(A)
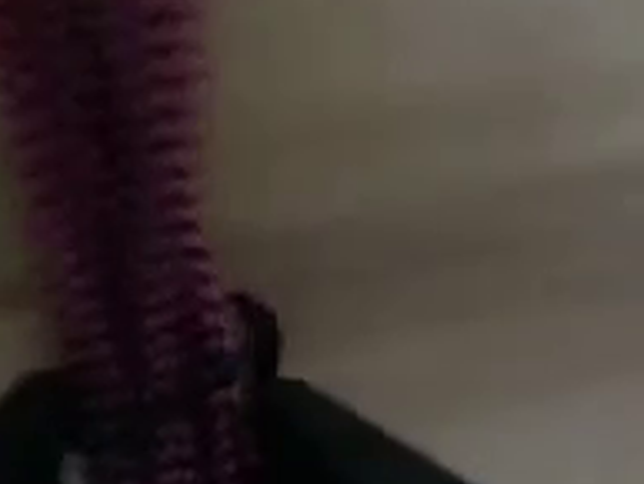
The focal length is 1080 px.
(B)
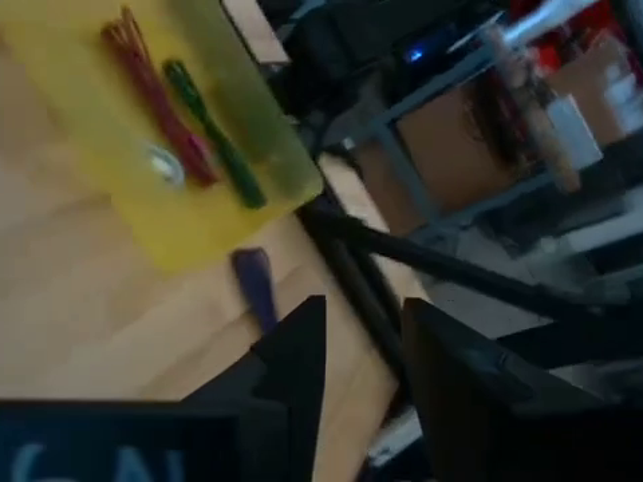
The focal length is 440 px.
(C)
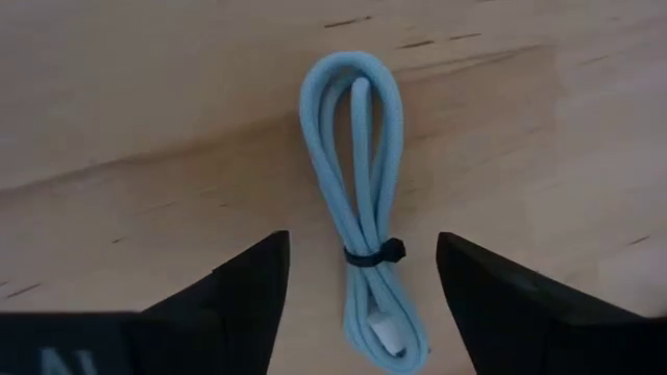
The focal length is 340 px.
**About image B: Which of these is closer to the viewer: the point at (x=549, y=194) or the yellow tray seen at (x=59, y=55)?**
The yellow tray seen at (x=59, y=55).

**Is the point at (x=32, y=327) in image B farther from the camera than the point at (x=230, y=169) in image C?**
Yes.

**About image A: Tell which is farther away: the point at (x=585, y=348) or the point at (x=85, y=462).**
The point at (x=585, y=348).

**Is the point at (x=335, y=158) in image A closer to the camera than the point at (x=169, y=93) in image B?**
Yes.

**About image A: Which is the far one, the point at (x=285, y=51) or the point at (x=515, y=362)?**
The point at (x=515, y=362).

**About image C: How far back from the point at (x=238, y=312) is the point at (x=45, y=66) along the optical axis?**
2.2 cm.

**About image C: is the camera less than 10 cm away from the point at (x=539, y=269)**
No.

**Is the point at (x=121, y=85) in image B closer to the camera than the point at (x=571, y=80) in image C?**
No.

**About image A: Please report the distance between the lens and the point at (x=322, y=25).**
9.4 cm.

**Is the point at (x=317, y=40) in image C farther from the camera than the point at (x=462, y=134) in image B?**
No.

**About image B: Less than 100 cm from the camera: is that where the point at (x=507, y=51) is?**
No.

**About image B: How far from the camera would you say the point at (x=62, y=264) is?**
29.3 cm.

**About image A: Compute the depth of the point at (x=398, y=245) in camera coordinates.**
10.4 cm.

